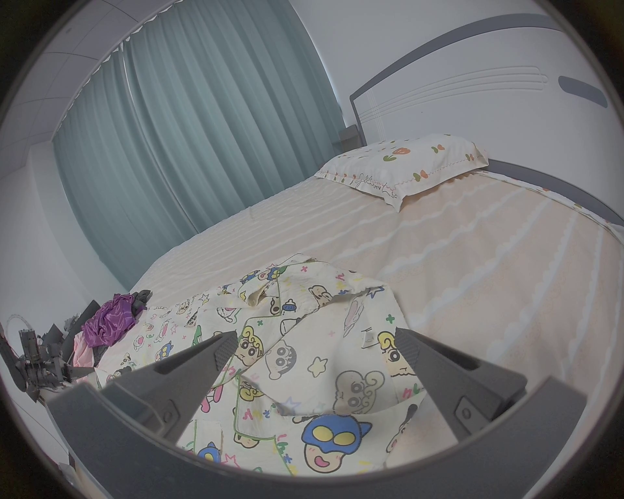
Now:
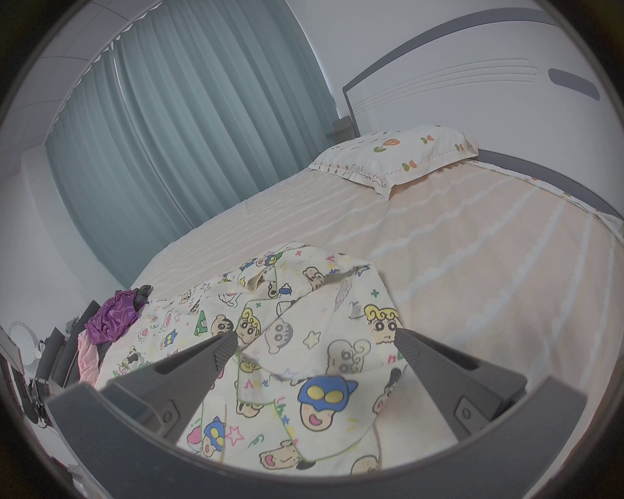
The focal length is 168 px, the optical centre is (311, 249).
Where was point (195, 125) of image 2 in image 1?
[202, 131]
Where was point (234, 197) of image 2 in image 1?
[239, 204]
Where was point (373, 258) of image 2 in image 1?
[386, 277]
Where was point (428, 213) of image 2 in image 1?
[442, 227]
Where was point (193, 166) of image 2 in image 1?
[199, 171]
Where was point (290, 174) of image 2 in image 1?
[296, 182]
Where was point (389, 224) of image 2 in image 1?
[401, 238]
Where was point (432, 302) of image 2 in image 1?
[451, 327]
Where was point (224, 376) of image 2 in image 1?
[221, 399]
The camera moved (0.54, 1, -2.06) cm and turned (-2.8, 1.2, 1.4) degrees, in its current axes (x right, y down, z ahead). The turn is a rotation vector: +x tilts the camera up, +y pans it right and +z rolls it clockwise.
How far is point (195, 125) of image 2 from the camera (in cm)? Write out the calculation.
Same point in image 1: (202, 131)
Lens distortion: too large to triangulate
Depth ≈ 100.6 cm
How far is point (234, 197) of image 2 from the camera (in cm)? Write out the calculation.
Same point in image 1: (239, 204)
Lens distortion: too large to triangulate
Depth ≈ 138.6 cm
